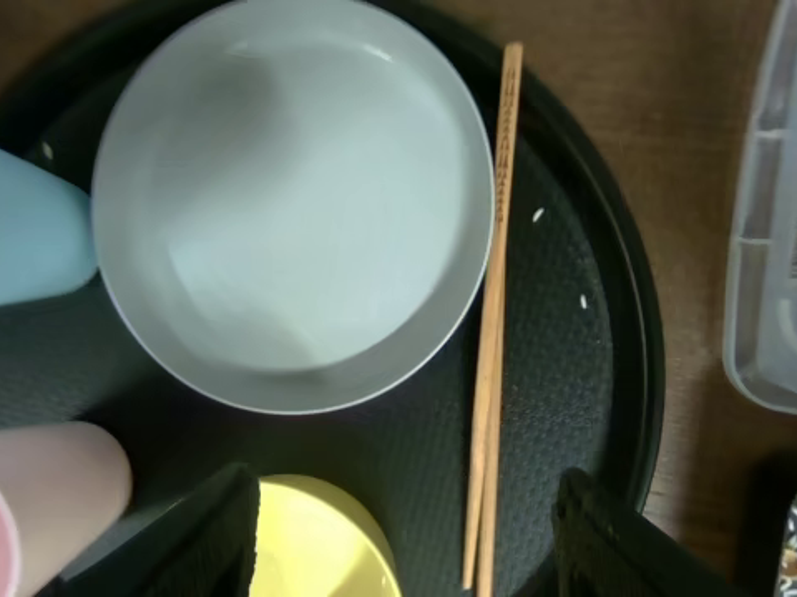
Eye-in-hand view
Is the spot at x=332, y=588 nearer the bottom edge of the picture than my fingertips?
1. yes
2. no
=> 1
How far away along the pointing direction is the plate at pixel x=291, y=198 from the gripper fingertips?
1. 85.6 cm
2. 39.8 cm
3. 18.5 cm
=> 3
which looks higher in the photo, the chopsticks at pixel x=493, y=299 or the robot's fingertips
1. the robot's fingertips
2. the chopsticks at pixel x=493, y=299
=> 2
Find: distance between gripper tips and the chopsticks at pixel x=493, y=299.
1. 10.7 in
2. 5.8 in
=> 2
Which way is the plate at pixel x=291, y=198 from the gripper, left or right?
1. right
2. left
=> 2
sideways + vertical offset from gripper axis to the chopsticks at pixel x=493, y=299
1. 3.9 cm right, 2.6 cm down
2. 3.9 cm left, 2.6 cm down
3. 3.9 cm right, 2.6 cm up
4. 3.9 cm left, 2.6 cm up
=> 1
